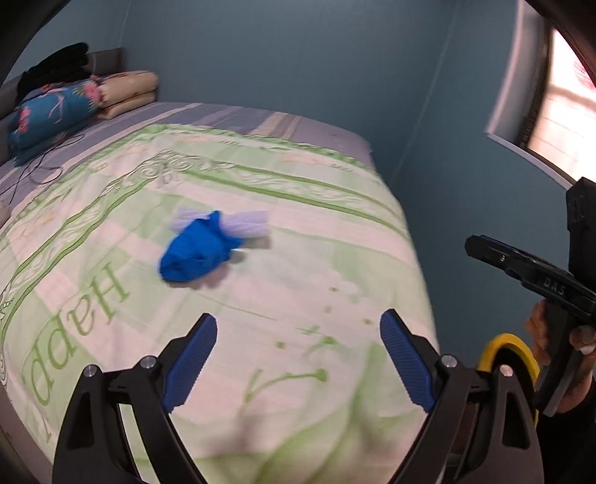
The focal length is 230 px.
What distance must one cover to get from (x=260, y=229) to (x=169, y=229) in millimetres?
154

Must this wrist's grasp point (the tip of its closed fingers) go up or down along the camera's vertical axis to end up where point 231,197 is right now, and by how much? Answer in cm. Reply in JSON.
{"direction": "up", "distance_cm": 14.5}

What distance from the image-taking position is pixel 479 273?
576 millimetres

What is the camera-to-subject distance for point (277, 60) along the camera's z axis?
113.7cm

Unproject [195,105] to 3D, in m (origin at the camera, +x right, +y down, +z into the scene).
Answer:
(-0.728, -1.040, 1.249)

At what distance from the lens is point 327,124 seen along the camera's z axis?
1.35m

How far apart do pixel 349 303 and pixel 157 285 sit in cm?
25.2

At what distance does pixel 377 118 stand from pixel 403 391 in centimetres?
161.0

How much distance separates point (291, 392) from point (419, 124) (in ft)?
5.55

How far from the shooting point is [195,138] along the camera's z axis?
0.62 metres

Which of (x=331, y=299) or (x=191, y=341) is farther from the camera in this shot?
(x=331, y=299)

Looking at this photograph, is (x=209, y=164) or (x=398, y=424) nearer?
(x=398, y=424)

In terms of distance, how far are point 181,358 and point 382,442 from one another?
0.733 ft

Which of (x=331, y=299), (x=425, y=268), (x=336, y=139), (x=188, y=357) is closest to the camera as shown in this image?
(x=188, y=357)

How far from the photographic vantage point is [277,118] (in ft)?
3.91

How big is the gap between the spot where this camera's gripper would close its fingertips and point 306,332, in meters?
0.14

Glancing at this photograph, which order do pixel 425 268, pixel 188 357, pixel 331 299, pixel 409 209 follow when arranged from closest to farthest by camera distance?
pixel 188 357 < pixel 331 299 < pixel 425 268 < pixel 409 209

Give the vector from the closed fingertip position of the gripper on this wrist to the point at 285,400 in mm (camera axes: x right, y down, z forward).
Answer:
(-13, 110, 61)

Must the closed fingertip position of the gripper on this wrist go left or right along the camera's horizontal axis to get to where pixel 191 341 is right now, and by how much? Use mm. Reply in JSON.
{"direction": "left", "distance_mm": 44}

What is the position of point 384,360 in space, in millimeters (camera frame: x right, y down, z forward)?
(102, 126, 235)

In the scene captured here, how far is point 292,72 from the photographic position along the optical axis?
1.19m

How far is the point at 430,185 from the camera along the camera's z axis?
3.348ft

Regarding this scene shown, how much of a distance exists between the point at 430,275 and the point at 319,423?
893 mm

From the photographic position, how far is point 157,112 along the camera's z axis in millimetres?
1039

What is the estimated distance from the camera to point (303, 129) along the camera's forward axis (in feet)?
3.56

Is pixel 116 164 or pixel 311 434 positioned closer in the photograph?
pixel 311 434

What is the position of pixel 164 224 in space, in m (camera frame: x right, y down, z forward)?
(-0.224, -0.049, 0.336)
